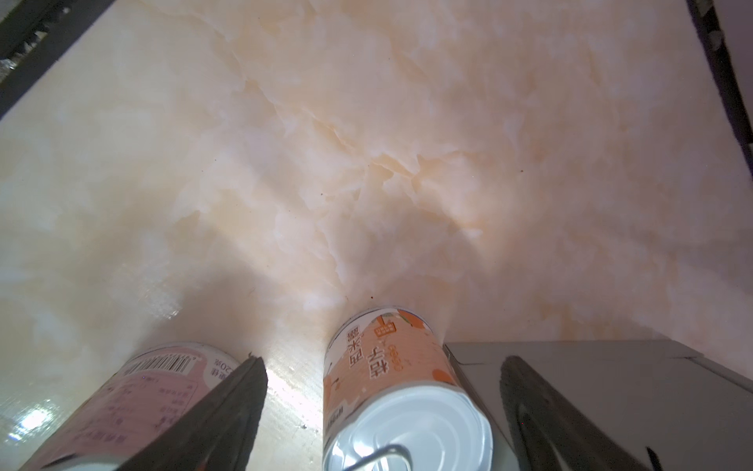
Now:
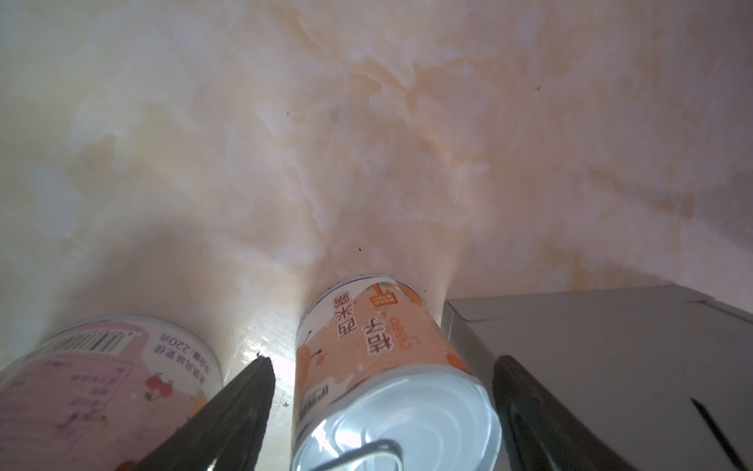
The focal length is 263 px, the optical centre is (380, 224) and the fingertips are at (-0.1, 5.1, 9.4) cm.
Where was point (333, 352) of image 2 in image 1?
[346, 379]
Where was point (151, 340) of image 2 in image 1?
[208, 364]
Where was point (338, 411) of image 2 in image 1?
[349, 426]
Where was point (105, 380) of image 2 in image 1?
[180, 393]
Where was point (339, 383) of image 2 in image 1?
[350, 403]
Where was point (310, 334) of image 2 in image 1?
[331, 366]
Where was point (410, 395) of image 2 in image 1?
[408, 407]
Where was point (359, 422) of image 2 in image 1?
[369, 433]
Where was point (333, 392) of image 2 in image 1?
[346, 411]
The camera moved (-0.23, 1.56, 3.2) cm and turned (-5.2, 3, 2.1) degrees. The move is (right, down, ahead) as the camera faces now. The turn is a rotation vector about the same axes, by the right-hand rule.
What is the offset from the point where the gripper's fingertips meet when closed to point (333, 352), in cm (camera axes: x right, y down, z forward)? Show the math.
Match in image 1: (346, 379)
Lens distortion: small
Corrected for the turn = (346, 379) rotated by (5.2, -3, -2.1) degrees = (339, 351)
Disparity in x = 339 - 333 = 6 px, too small to triangulate
Depth ≈ 9.5 cm
Right of the camera ≈ -1.7 cm
Down from the camera ≈ 4.3 cm
From the fingertips = (right, down, depth) - fingertips = (-1.7, 4.3, 9.5) - (-0.1, 5.1, 9.4) = (-1.6, -0.8, 0.1) cm
If I closed now, would that point be between the fingertips? yes
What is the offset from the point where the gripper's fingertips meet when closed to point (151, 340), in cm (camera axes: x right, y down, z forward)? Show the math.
Match in image 1: (208, 364)
Lens distortion: small
Corrected for the turn = (208, 364) rotated by (5.2, -3, -2.1) degrees = (201, 345)
Disparity in x = 201 - 151 = 50 px
Pixels from centre = 201 - 380 = -179 px
Depth = (focal length × move right - pixels from centre × move ahead) / disparity = (263 × (-0.23) - (-179) × 3.2) / 50 = (-60.49 - (-572.8)) / 50 = 512.31 / 50 = 10.2 cm
Right of the camera ≈ -8.9 cm
Down from the camera ≈ 4.2 cm
From the fingertips = (right, down, depth) - fingertips = (-8.9, 4.2, 10.2) - (-0.1, 5.1, 9.4) = (-8.8, -0.9, 0.8) cm
If I closed now, would that point be between the fingertips? no
